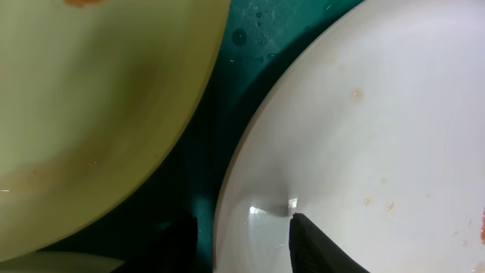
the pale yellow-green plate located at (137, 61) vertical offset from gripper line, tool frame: 2.3 in up
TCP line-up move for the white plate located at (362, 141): 2.0 in right, 1.0 in up
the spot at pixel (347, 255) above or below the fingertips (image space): below
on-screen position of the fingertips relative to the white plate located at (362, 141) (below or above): below
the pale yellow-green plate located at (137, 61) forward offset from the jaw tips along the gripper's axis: 0.4 in
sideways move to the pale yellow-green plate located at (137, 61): 1.3 in left
